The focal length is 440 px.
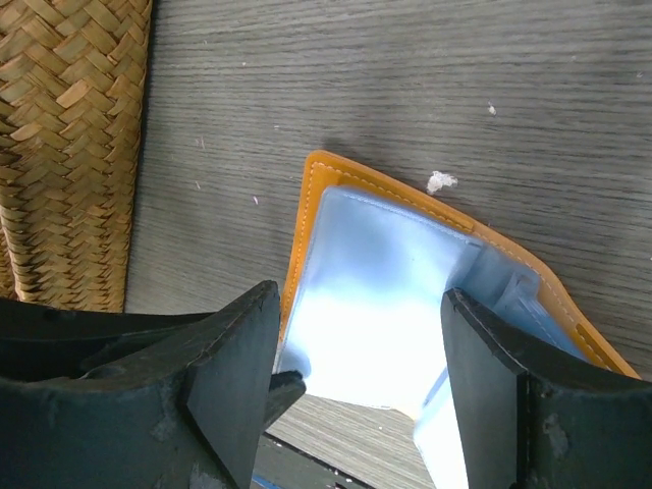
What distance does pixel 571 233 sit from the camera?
114 mm

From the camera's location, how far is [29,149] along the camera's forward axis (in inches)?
6.39

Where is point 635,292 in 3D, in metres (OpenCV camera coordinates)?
(0.084, 0.013, 0.111)

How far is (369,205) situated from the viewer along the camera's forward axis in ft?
0.443

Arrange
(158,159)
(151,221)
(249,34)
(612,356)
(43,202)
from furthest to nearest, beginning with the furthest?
(151,221), (158,159), (43,202), (249,34), (612,356)

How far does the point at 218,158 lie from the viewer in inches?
7.29

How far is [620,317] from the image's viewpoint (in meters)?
0.117

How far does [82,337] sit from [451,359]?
0.127 meters

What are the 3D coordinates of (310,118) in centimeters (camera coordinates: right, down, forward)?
(-0.5, -4.2, 14.8)

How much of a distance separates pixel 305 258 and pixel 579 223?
8.9 centimetres

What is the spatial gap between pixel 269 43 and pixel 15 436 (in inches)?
5.07

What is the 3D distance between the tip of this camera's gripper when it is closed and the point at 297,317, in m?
0.029

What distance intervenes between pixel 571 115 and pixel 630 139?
14 mm

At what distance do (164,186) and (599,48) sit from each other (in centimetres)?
18.9

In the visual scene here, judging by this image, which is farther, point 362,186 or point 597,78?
point 362,186

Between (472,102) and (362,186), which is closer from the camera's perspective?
(472,102)

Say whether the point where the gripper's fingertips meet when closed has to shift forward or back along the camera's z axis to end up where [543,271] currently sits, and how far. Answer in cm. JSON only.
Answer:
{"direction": "back", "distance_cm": 2.7}

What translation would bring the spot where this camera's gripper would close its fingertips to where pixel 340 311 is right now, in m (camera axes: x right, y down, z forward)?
(-0.006, 0.007, 0.010)

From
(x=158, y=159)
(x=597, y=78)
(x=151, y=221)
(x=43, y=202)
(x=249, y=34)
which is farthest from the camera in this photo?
(x=151, y=221)

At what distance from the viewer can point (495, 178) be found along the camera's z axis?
12.0cm

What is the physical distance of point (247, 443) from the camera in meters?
0.113

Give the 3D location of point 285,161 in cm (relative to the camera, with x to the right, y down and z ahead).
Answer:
(-1.4, -3.0, 16.4)

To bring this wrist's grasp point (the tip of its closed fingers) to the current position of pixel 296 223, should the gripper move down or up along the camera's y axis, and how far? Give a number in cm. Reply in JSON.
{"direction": "up", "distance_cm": 2.5}

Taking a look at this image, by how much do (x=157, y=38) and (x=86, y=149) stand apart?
51 millimetres

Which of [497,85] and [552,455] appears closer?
[552,455]

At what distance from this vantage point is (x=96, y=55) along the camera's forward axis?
0.148 metres

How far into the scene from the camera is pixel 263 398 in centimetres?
12.7
